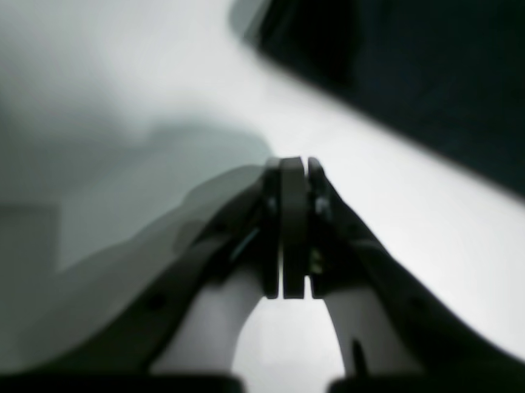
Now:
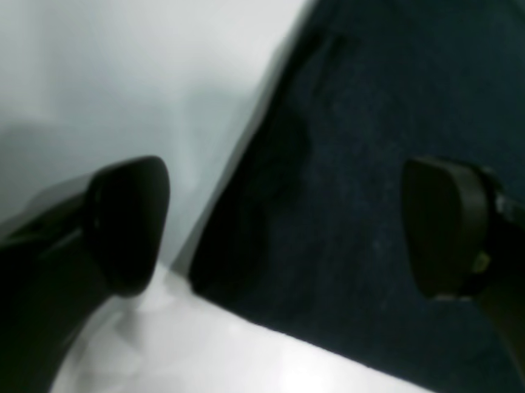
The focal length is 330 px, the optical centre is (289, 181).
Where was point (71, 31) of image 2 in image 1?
out of view
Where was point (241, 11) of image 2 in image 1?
out of view
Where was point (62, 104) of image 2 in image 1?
out of view
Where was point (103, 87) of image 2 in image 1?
out of view
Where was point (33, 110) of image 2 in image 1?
out of view
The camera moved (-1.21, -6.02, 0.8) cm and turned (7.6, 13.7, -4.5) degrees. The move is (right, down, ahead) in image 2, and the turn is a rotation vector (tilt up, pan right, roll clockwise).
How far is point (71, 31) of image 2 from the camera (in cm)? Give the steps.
In image 1: out of view, so can't triangulate
Depth by eye ≈ 11.6 cm
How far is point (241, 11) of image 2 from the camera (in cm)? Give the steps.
In image 1: out of view, so can't triangulate
Depth by eye ≈ 14.7 cm
